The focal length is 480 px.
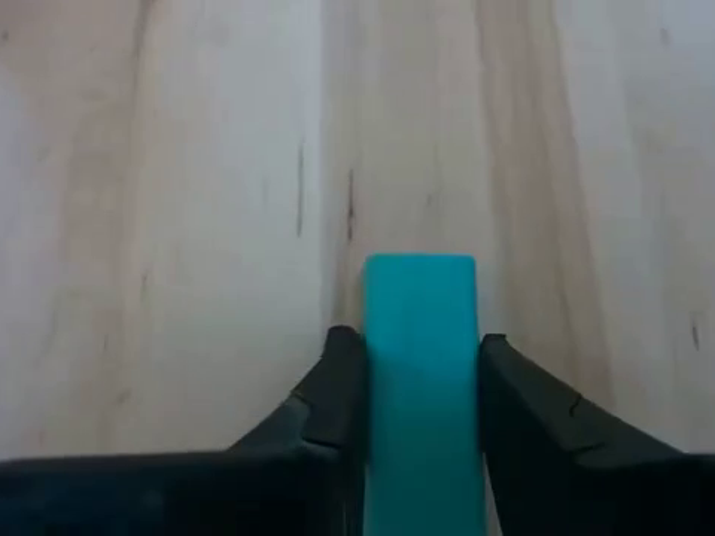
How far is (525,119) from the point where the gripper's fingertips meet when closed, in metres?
0.063

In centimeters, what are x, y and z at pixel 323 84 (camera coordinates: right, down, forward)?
(-0.8, -4.3, 11.3)

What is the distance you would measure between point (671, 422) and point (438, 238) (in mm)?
67

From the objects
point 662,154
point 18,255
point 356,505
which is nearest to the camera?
point 356,505

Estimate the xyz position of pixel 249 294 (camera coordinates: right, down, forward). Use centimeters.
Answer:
(-2.2, 0.5, 10.1)

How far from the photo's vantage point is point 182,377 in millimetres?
97

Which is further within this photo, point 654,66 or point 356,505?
point 654,66

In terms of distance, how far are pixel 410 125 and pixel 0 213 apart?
0.088 m

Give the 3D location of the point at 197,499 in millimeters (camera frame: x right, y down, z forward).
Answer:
(-12, 17, 36)

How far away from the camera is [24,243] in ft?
0.325

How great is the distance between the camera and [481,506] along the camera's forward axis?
3.37 inches

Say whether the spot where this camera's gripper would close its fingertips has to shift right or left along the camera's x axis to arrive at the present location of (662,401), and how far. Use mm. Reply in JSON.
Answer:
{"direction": "right", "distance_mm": 54}

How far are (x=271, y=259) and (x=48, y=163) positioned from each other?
50 mm

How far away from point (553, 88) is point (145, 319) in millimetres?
110

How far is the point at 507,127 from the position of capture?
0.116 metres

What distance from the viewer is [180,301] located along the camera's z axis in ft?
0.327

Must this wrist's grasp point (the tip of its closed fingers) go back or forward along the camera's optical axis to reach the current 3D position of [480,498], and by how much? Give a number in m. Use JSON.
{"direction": "back", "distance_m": 0.023}

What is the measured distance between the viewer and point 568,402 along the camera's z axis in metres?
0.071

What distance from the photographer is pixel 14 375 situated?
0.094 m

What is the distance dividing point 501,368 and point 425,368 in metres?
0.014

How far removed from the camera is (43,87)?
0.106m

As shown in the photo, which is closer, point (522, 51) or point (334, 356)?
point (334, 356)

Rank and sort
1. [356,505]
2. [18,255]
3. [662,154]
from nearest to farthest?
[356,505] < [18,255] < [662,154]

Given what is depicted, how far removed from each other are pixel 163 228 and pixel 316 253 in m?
0.032

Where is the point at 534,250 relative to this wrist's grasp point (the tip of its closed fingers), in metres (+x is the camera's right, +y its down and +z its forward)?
(0.025, -0.024, 0.001)

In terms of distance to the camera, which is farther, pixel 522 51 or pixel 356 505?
pixel 522 51

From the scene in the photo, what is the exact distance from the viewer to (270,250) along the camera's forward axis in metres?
0.104
